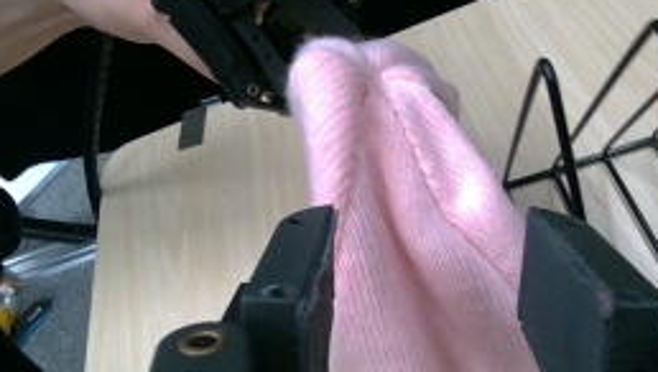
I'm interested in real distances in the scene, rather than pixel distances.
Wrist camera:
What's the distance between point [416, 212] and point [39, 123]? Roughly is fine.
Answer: 1.33 meters.
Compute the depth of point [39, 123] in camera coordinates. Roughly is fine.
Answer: 1.29 meters.
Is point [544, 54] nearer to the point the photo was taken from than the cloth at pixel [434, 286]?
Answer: No.
